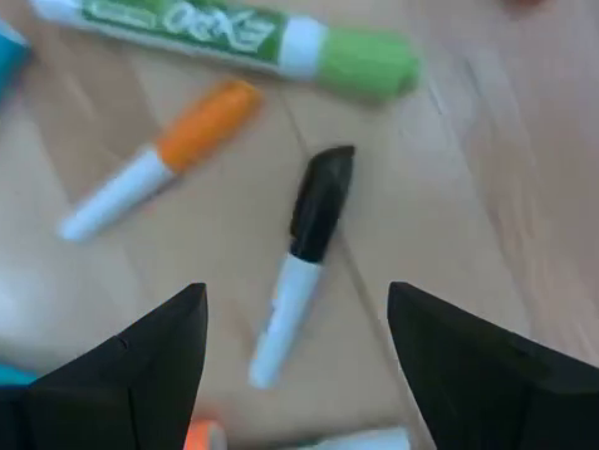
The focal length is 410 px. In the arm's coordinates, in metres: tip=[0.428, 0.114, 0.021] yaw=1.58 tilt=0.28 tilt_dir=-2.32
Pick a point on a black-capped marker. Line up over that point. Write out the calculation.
Black-capped marker: pixel (303, 254)
Spot straight below the gripper: (306, 271)
Gap right in the image ~ -0.001 m
Gap up in the image ~ 0.006 m
Image right, in the arm's axes = (cos(yaw), sin(yaw)) = (cos(1.58), sin(1.58)) = (-0.009, 1.000)
Image up, in the arm's axes = (-sin(yaw), cos(yaw)) = (-1.000, -0.009)
Move = gap right * image right + gap up * image up = -0.001 * (-0.009, 1.000) + 0.006 * (-1.000, -0.009) = (-0.006, -0.001) m
New position = tip + move = (0.428, 0.114) + (-0.006, -0.001) = (0.422, 0.113) m
Distance to move = sqrt((-0.006)**2 + (-0.001)**2) = 0.006 m
Lined up already (within 0.02 m)? 0.006 < 0.02, so yes
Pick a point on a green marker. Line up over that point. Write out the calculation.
Green marker: pixel (231, 33)
Spot straight below the gripper: (306, 271)
Gap right in the image ~ -0.022 m
Gap up in the image ~ 0.072 m
Image right, in the arm's axes = (cos(yaw), sin(yaw)) = (cos(1.58), sin(1.58)) = (-0.009, 1.000)
Image up, in the arm's axes = (-sin(yaw), cos(yaw)) = (-1.000, -0.009)
Move = gap right * image right + gap up * image up = -0.022 * (-0.009, 1.000) + 0.072 * (-1.000, -0.009) = (-0.072, -0.023) m
New position = tip + move = (0.428, 0.114) + (-0.072, -0.023) = (0.356, 0.091) m
Distance to move = sqrt((-0.072)**2 + (-0.023)**2) = 0.076 m
Lined up already (within 0.02 m)? 0.076 >= 0.02, so no
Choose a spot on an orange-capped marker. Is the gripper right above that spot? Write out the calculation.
Orange-capped marker: pixel (163, 156)
Spot straight below the gripper: (306, 271)
Gap right in the image ~ -0.048 m
Gap up in the image ~ 0.037 m
Image right, in the arm's axes = (cos(yaw), sin(yaw)) = (cos(1.58), sin(1.58)) = (-0.009, 1.000)
Image up, in the arm's axes = (-sin(yaw), cos(yaw)) = (-1.000, -0.009)
Move = gap right * image right + gap up * image up = -0.048 * (-0.009, 1.000) + 0.037 * (-1.000, -0.009) = (-0.037, -0.048) m
New position = tip + move = (0.428, 0.114) + (-0.037, -0.048) = (0.391, 0.066) m
Distance to move = sqrt((-0.037)**2 + (-0.048)**2) = 0.061 m
Lined up (within 0.02 m)? 0.061 >= 0.02, so no
